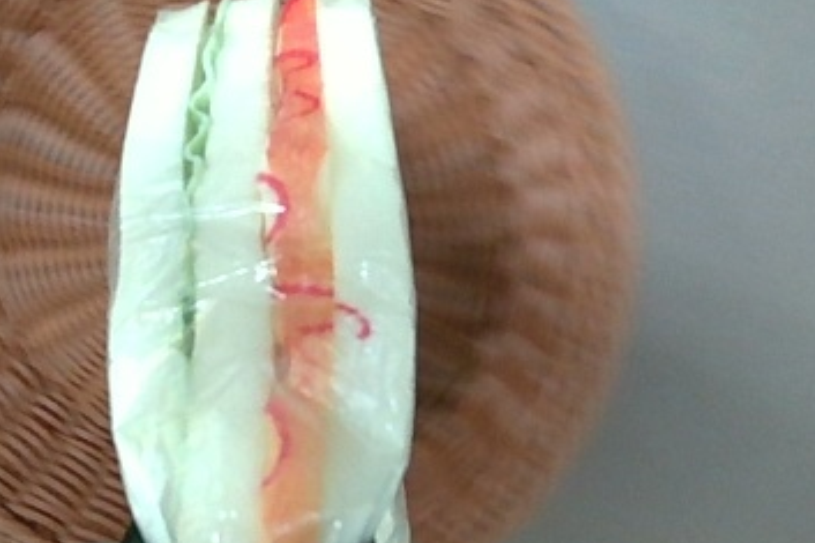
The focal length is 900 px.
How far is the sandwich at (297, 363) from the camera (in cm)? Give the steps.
Real span ≈ 4.6 cm
Edges: (109, 363), (414, 363)
Span in pixels = 414 - 109 = 305 px
Distance from the camera = focal length · real span / span in pixels = 900 · 4.6 / 305 = 13.6 cm
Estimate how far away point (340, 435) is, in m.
0.129
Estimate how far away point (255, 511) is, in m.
0.122
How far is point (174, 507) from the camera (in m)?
0.125
